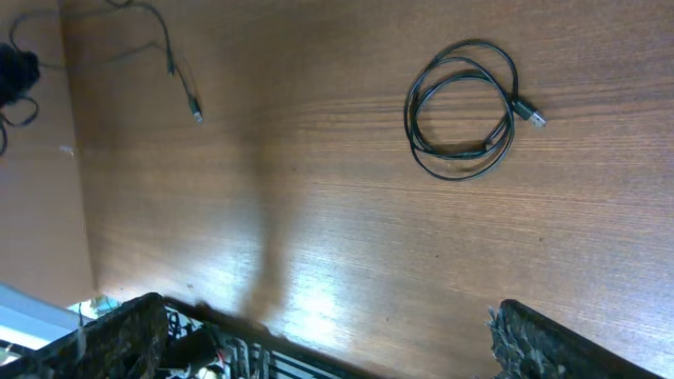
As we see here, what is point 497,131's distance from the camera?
32.7 centimetres

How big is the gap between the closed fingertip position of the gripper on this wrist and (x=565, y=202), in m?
0.296

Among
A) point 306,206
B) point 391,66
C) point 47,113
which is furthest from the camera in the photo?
point 47,113

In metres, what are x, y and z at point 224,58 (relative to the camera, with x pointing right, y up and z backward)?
(-0.171, 0.204, -0.532)

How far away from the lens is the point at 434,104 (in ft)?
1.179

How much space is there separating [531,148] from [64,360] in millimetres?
350

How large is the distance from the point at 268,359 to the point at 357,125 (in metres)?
0.383

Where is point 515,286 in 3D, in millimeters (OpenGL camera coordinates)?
(179, -97, -336)

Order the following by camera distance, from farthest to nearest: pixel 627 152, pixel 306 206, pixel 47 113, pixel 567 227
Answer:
pixel 47 113, pixel 306 206, pixel 567 227, pixel 627 152

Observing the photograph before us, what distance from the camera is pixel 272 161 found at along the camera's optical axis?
0.501m

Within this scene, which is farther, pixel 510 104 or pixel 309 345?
pixel 309 345

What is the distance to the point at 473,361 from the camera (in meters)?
0.368

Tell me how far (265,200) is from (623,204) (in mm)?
417

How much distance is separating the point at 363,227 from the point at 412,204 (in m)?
0.071

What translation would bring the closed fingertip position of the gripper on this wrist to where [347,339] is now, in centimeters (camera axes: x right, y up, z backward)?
(1.8, -16.9, -36.7)

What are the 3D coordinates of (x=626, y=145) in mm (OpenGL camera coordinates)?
(238, 35, -276)

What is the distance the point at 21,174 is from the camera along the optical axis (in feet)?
2.646

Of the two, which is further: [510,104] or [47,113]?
[47,113]

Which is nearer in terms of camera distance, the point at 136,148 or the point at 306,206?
the point at 306,206

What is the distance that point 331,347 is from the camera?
1.574 feet

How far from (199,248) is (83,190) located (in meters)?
0.501

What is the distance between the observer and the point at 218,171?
573mm

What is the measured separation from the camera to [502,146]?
0.327m

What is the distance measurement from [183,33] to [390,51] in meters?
0.396

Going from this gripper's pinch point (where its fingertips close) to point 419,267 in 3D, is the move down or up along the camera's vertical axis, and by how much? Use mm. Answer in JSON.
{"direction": "down", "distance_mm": 55}

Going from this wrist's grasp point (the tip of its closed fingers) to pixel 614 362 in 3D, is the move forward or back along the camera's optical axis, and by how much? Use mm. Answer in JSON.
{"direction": "back", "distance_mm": 34}

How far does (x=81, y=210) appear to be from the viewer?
2.982 ft
